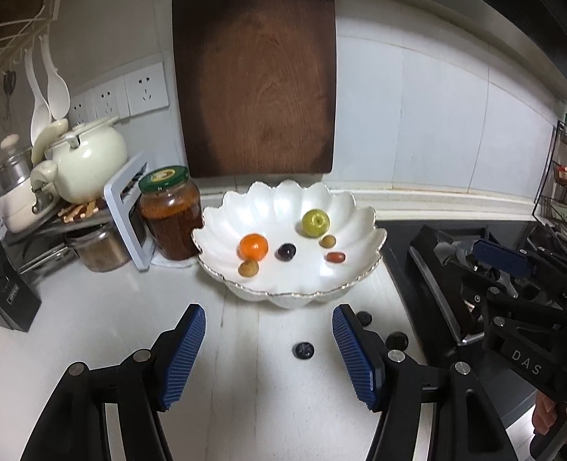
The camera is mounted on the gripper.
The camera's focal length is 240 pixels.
Could you estimate how far the white scalloped bowl at (363,230) is from the camera?
(A) 60 centimeters (B) 93 centimeters (C) 145 centimeters (D) 39 centimeters
D
How far back from the lens is the dark grape at (286,252)?
(A) 51 centimeters (B) 36 centimeters (C) 72 centimeters (D) 102 centimeters
B
i need the depth for the red fruit at (335,258)
(A) 131 centimeters (B) 69 centimeters (C) 248 centimeters (D) 36 centimeters
D
Give the depth of the green apple at (316,223) relative to the camera.
(A) 23 centimeters (B) 40 centimeters
B
From this vantage point, how far off is the brown cutting board at (256,75)?
(A) 55 centimeters (B) 34 centimeters
B
what is distance of the green lid at (164,179) to the camera
(A) 59 centimeters (B) 32 centimeters
B
